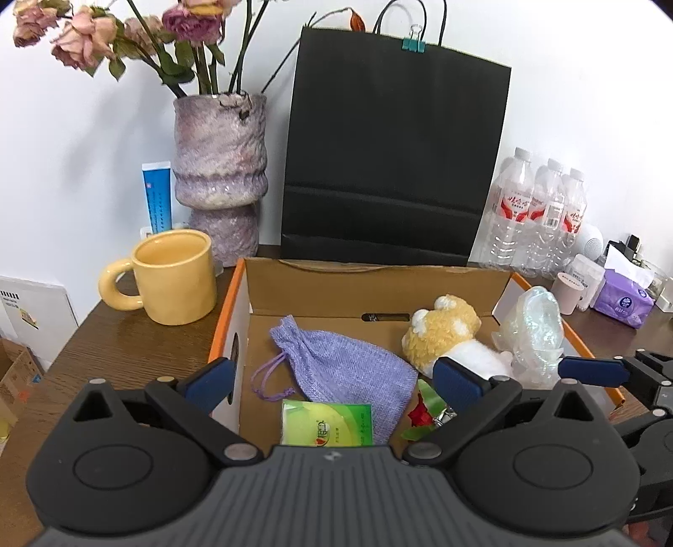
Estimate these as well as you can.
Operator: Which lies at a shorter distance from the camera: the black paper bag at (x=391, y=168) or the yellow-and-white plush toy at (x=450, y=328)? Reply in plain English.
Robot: The yellow-and-white plush toy is in front.
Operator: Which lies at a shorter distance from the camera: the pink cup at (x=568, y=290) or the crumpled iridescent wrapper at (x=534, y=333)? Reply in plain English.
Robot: The crumpled iridescent wrapper is in front.
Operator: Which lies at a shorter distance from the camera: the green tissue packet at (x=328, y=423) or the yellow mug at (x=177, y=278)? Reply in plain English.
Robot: The green tissue packet is in front.
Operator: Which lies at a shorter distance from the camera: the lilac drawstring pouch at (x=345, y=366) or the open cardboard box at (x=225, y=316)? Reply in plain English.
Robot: The open cardboard box is in front.
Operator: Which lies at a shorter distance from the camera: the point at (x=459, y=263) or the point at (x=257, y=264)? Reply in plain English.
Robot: The point at (x=257, y=264) is in front.
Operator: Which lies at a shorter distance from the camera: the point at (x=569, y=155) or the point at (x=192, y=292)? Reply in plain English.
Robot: The point at (x=192, y=292) is in front.
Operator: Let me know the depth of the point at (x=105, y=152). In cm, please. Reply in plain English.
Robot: I'd say 42.8 cm.
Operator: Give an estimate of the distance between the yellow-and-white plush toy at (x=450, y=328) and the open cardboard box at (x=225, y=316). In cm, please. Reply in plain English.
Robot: About 19.1 cm.
